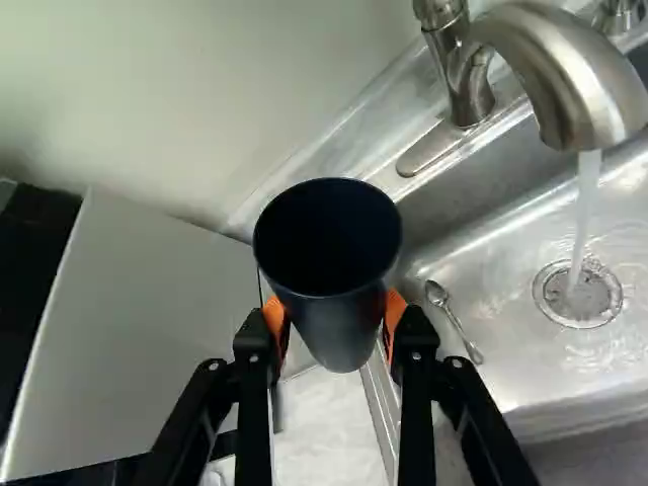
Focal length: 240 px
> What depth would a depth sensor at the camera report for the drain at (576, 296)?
Roughly 15.6 inches from the viewpoint.
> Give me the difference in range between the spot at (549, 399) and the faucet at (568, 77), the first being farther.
About 9.6 inches further away.
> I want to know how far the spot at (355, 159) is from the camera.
Around 18.6 inches.
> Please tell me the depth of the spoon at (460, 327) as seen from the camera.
Maybe 18.8 inches.
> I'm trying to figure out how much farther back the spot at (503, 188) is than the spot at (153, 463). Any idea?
13.6 inches farther.
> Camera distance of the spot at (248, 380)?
It's 4.4 inches away.
